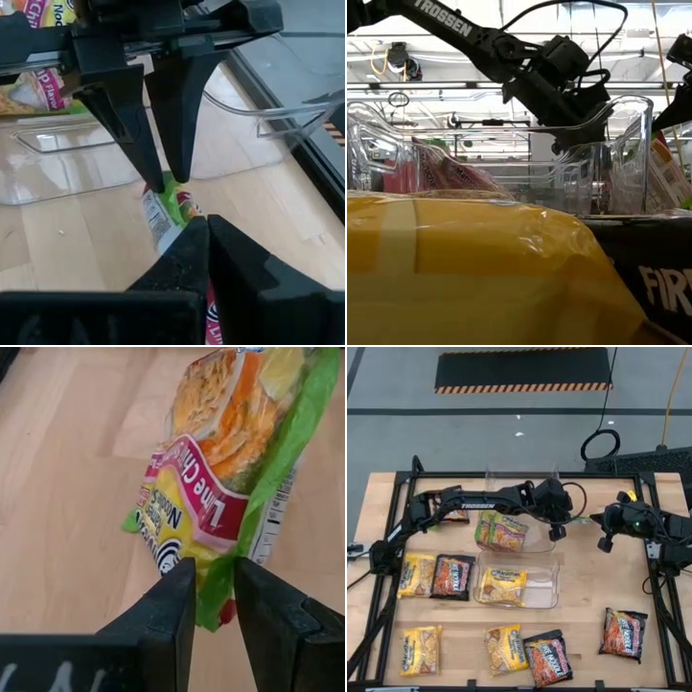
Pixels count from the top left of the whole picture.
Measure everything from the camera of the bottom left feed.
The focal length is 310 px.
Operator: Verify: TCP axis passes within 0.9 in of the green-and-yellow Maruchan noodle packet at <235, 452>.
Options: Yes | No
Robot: No
